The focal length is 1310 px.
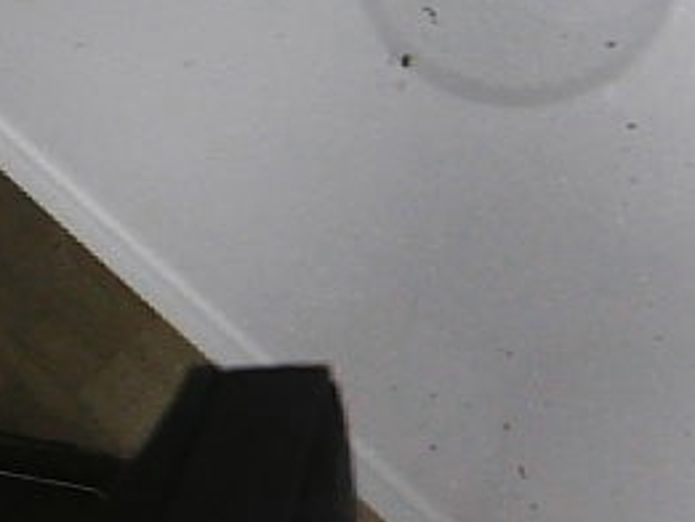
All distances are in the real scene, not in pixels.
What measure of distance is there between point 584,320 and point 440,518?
0.061m

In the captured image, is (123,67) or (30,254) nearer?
(123,67)

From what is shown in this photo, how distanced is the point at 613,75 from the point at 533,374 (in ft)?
0.284

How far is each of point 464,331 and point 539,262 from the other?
1.07 inches

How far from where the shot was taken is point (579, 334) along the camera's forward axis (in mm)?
344

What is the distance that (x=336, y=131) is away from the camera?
364 mm

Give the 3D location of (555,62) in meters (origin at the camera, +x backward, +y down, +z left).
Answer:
(-0.363, -0.055, -0.058)

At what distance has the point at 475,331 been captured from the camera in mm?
347

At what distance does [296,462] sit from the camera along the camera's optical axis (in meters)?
0.100

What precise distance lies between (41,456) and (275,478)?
1.117m

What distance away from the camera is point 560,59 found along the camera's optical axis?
14.27 inches

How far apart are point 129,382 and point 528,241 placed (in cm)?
88.7

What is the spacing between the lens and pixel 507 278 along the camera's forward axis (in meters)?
0.349

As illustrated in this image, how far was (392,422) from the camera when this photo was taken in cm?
34.4

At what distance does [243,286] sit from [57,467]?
2.730 ft

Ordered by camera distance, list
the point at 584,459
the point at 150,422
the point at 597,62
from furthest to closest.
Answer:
the point at 150,422 > the point at 597,62 > the point at 584,459

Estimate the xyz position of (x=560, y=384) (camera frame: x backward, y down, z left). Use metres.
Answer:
(-0.341, 0.032, -0.055)

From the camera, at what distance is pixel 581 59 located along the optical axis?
36.2 cm

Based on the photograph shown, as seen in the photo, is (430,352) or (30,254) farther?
(30,254)

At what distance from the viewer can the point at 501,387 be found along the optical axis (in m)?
0.343

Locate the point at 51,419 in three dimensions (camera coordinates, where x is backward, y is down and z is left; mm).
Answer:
(-1200, 132, 248)

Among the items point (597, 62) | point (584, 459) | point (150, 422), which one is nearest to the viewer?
point (584, 459)
